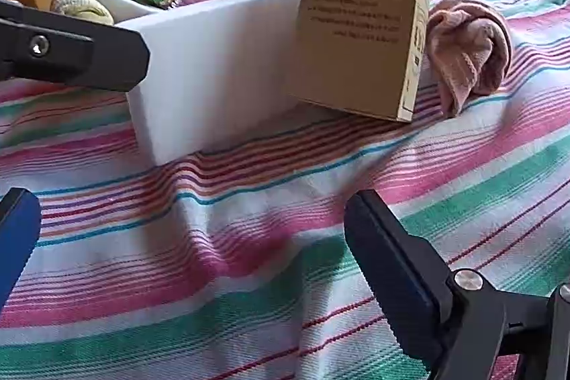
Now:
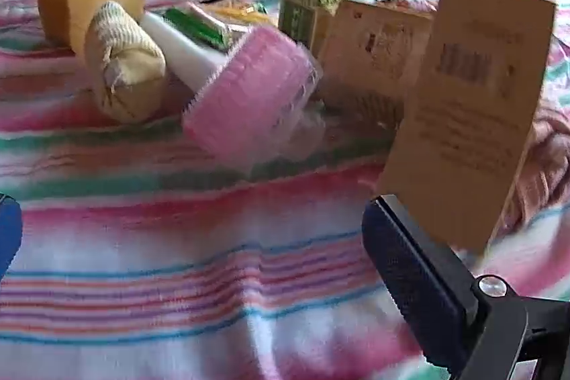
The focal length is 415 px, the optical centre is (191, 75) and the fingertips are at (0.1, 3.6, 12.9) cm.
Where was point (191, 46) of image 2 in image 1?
[137, 6]
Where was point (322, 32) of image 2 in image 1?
out of view
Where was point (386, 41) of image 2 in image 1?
out of view
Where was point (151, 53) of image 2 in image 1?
[98, 12]
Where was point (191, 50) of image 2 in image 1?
[137, 8]
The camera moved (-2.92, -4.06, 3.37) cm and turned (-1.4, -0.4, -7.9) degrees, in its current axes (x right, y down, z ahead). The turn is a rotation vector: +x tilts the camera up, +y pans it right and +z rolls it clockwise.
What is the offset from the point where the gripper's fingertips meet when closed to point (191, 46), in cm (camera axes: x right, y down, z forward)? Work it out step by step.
Same point in image 1: (137, 6)
Lens distortion: small
Without the rotation = (137, 6) rotated by (1.4, 0.4, 7.9) degrees = (150, -11)
Shift in y = -11 - 46 = -57 px
Pixels from centre = -11 - 75 = -86 px
Depth = (focal length · move down - pixels from centre · move ahead) / shift = (415 · (-4.06) - (-86) · 3.37) / (-57) = (-1684.9 - (-289.82)) / (-57) = -1395.08 / (-57) = 24.5 cm
Right of the camera = (x - centre x) · depth / focal length = (191 - 191) · 24.5 / 415 = 0.0 cm
Down from the camera = (y - centre y) · depth / focal length = (46 - 75) · 24.5 / 415 = -1.7 cm
From the fingertips = (right, down, depth) - fingertips = (0.0, -1.7, 24.5) - (0.1, 3.6, 12.9) = (-0.1, -5.3, 11.6) cm
Between the fingers? no
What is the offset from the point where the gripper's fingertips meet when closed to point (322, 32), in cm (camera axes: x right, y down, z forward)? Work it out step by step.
Same point in image 1: out of view, so can't triangulate
Depth ≈ 22.9 cm
Right of the camera ≈ 7.5 cm
Down from the camera ≈ -2.5 cm
From the fingertips = (right, down, depth) - fingertips = (7.5, -2.5, 22.9) - (0.1, 3.6, 12.9) = (7.4, -6.1, 10.0) cm
Between the fingers? no
